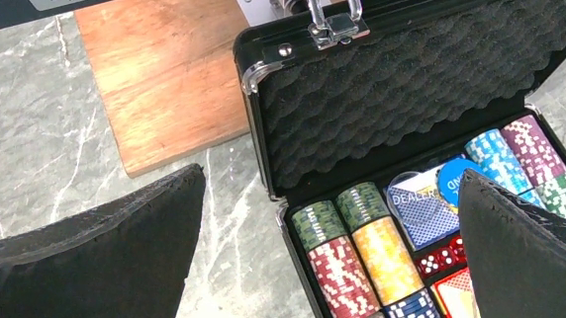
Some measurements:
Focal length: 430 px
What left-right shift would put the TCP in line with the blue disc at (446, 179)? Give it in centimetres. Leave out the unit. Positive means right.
+10.0
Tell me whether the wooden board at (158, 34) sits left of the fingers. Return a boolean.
True
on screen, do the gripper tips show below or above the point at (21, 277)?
Above
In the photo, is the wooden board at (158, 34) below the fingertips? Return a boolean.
False
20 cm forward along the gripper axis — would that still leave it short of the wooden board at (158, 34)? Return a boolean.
True
